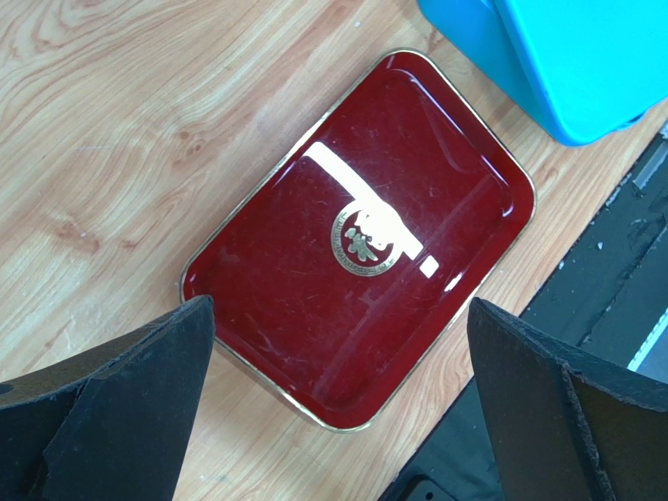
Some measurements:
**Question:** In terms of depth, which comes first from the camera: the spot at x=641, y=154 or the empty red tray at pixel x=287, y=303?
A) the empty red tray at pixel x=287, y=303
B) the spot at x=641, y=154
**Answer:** A) the empty red tray at pixel x=287, y=303

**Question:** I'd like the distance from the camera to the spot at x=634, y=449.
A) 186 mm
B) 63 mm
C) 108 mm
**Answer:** B) 63 mm

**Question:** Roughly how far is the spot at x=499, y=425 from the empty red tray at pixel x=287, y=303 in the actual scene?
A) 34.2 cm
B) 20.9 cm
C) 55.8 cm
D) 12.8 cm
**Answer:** B) 20.9 cm

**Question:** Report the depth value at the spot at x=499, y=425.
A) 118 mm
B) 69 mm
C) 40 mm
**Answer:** A) 118 mm

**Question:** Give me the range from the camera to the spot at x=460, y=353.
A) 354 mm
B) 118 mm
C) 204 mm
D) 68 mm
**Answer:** A) 354 mm

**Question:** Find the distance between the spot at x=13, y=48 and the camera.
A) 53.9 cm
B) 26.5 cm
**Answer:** B) 26.5 cm

